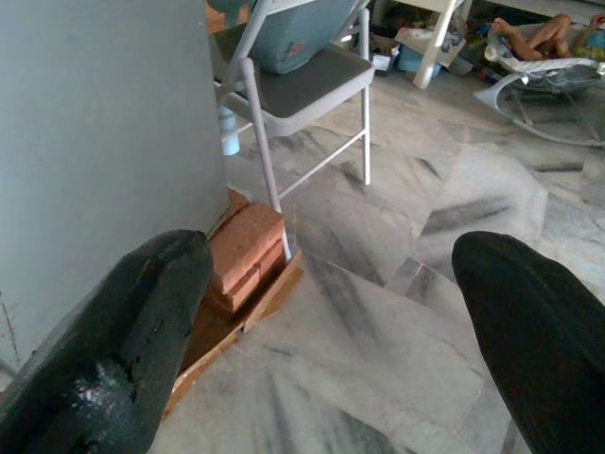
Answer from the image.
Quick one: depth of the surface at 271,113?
The depth of the surface at 271,113 is 30.4 inches.
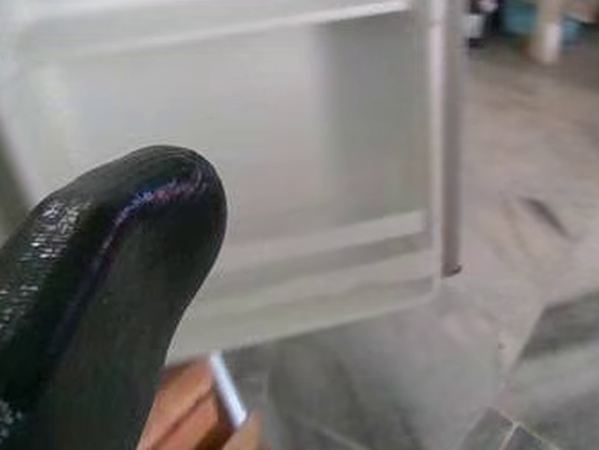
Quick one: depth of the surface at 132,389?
The depth of the surface at 132,389 is 3.2 inches.
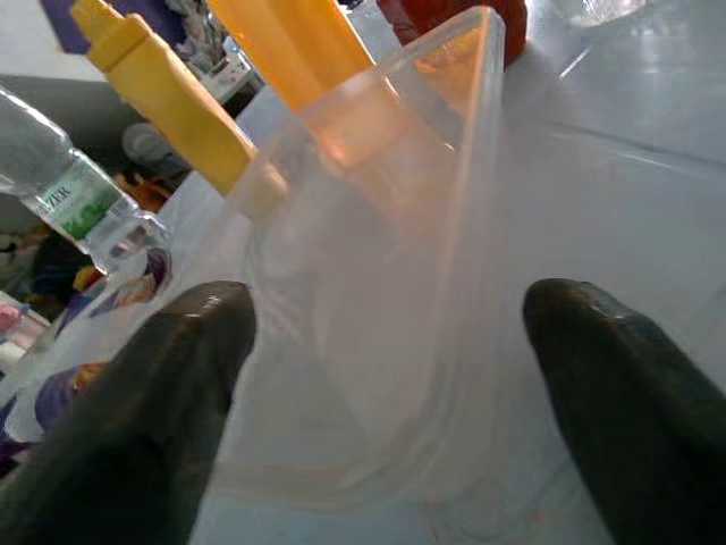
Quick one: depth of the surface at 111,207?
The depth of the surface at 111,207 is 14.7 inches.
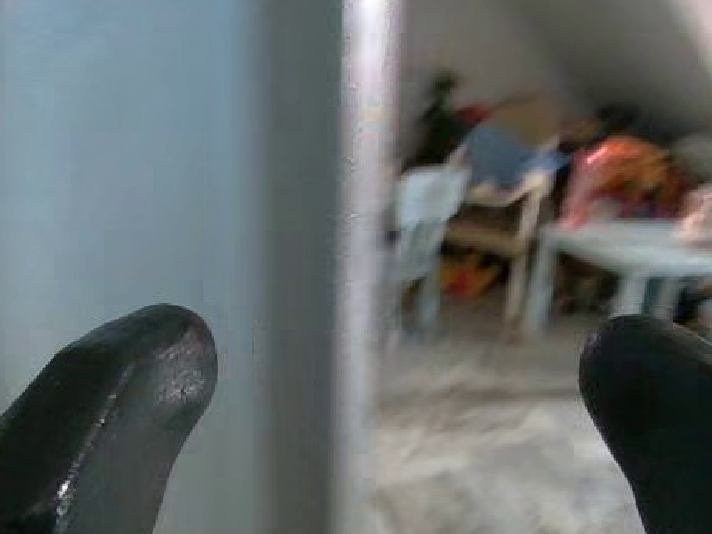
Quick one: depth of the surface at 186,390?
The depth of the surface at 186,390 is 3.6 inches.
